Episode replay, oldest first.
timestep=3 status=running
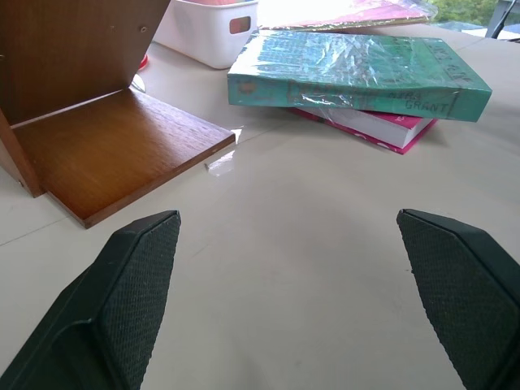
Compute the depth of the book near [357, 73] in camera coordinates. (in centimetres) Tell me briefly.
Around 30.5 cm.
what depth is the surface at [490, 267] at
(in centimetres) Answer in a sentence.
That's 6.4 cm.
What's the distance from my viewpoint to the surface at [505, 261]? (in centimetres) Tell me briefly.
Close to 6.7 cm.
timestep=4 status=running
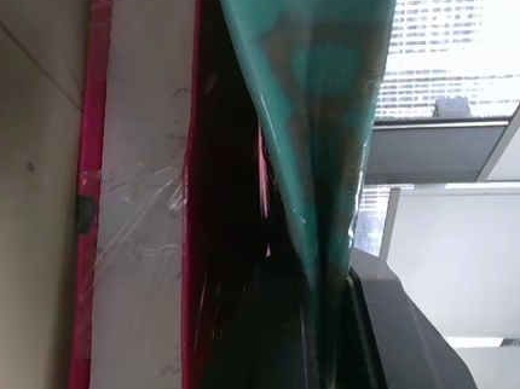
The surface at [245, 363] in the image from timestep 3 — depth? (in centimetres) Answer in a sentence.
I'd say 14.1 cm.
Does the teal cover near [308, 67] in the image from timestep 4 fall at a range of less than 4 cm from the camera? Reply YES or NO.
NO
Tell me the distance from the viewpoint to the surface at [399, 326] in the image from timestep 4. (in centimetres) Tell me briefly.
Maybe 6.7 cm.
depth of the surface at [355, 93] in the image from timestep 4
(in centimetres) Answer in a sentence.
The camera is 7.7 cm from the surface at [355, 93] in the image from timestep 4.
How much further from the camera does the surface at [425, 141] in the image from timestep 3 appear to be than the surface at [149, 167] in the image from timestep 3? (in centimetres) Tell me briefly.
4.1 cm more distance.
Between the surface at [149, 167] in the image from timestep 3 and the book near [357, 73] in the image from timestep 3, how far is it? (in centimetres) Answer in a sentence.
It comes to 21.1 cm.
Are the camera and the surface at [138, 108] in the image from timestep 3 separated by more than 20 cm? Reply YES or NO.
YES
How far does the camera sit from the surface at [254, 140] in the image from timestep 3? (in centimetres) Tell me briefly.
Depth: 29.0 cm.
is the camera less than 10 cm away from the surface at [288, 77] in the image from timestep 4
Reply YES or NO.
YES
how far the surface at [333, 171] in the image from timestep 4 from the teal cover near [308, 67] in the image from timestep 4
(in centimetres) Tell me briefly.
Somewhere around 1.7 cm.
